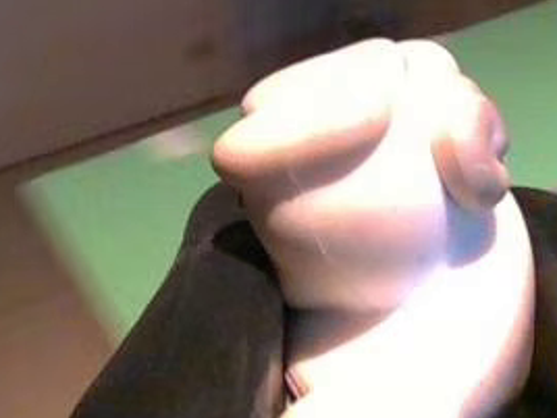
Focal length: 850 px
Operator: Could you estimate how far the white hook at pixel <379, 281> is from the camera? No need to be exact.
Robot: It's about 7cm away.
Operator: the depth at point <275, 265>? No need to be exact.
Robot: The camera is 7cm from point <275, 265>.
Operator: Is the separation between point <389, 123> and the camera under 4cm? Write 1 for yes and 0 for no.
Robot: 0
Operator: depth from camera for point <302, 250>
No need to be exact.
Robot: The depth is 7cm.
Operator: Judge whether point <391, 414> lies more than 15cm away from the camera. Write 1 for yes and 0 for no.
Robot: 0
